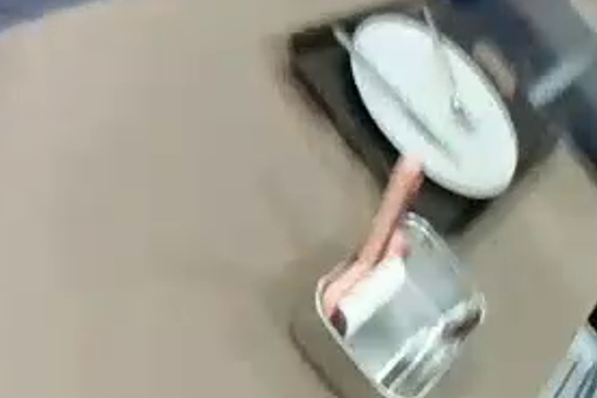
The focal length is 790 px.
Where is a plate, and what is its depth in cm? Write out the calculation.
Location: (401, 63)
Opposite edges: (362, 22), (506, 186)
Size in the image = sqrt((506 - 362)**2 + (186 - 22)**2) = 218 px
Actual size ~ 26.4 cm
Depth = focal length * actual size / size in the image = 790 * 26.4 / 218 = 95.7 cm
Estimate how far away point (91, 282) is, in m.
0.56
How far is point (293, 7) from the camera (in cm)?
87.3
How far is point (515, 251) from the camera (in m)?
0.92
